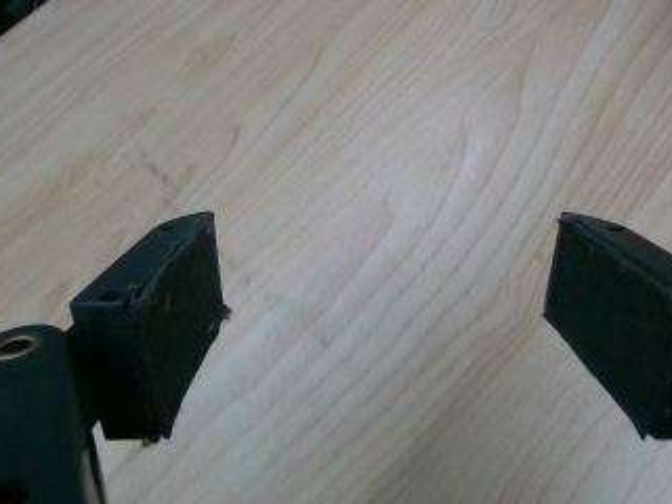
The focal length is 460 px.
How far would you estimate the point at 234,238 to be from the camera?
0.214 m

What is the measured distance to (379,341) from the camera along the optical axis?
17.5cm

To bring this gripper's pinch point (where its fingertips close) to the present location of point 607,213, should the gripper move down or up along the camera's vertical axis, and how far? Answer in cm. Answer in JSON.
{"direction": "up", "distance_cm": 2.2}

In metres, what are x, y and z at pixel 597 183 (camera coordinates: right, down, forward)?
(0.106, -0.028, 0.180)

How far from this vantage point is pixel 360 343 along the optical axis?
176mm

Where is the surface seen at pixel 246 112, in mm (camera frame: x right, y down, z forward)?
(-49, -77, 251)

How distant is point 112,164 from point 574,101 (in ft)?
0.794

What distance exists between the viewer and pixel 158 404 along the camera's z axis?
7.6 centimetres

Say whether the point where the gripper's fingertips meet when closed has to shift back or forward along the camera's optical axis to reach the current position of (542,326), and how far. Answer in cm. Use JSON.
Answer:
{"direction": "forward", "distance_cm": 4.9}

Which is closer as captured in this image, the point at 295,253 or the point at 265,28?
the point at 295,253

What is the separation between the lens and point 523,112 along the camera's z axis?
205 mm

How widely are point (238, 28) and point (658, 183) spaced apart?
24.9 centimetres

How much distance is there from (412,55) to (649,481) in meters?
0.211

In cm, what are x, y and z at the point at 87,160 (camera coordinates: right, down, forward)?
(-14.4, -5.3, 26.7)

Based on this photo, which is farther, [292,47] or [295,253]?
[292,47]

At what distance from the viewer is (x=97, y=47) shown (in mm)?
320

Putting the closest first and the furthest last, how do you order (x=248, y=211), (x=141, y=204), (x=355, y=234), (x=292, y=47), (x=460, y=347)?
(x=460, y=347) < (x=355, y=234) < (x=248, y=211) < (x=141, y=204) < (x=292, y=47)

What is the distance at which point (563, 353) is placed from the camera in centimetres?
15.6

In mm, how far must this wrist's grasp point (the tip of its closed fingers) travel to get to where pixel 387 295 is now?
71

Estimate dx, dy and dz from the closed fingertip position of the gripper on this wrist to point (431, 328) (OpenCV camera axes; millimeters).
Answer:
(22, 23, 60)

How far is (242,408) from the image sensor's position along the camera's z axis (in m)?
0.177

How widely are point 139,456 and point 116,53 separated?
0.859ft

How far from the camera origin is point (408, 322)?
0.175 meters

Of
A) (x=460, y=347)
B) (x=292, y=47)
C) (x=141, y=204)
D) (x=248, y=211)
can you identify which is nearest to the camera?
(x=460, y=347)

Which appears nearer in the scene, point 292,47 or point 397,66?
point 397,66

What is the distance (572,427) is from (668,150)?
0.119m

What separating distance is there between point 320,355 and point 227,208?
0.090 meters
